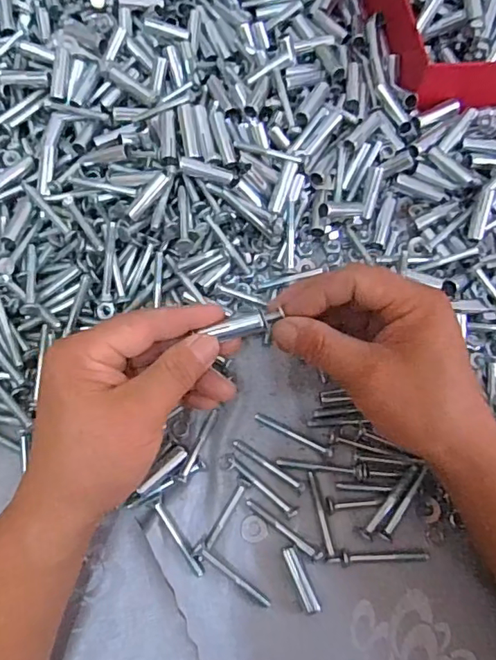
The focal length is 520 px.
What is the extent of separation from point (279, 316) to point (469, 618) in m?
0.223

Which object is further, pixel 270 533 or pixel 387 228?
pixel 387 228

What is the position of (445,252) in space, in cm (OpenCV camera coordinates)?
(15.1, -5.9, 40.1)

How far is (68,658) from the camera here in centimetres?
30.7

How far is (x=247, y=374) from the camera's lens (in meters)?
0.372

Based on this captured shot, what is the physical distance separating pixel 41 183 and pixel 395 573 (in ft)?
1.200

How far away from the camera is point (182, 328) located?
0.945 feet

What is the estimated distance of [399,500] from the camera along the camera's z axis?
13.17 inches

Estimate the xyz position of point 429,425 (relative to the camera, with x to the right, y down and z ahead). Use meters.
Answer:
(0.095, 0.050, 0.274)

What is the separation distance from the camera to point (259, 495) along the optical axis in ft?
1.116

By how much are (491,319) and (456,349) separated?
0.391 ft

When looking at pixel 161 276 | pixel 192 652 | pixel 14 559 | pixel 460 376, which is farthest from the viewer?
pixel 161 276

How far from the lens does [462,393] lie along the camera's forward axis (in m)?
0.277

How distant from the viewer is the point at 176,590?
0.318 meters

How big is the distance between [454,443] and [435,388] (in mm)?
31

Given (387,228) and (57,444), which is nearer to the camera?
(57,444)

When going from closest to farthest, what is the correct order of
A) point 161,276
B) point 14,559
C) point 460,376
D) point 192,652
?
1. point 14,559
2. point 460,376
3. point 192,652
4. point 161,276

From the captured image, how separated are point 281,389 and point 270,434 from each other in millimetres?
33

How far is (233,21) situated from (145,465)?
39.5 centimetres

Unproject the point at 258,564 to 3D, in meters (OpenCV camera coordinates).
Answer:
(0.006, 0.147, 0.328)

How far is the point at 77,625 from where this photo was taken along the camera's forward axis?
313mm

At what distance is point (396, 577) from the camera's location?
12.89 inches

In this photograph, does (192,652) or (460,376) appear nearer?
(460,376)
